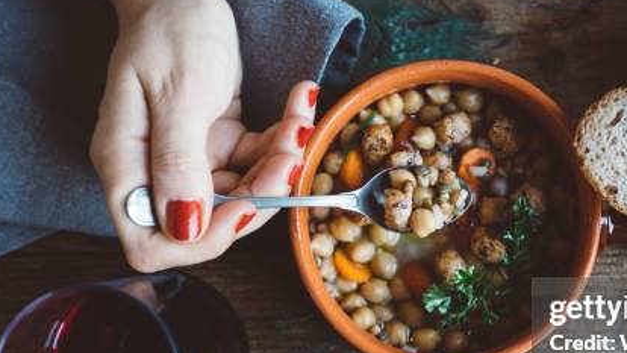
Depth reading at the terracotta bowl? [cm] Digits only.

52.0

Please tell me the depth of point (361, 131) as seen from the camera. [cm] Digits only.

52.9

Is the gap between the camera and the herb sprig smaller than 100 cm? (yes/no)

Yes.

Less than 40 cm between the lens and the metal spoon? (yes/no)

No.

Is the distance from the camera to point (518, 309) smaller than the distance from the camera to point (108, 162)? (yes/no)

No.

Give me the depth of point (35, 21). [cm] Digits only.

52.2

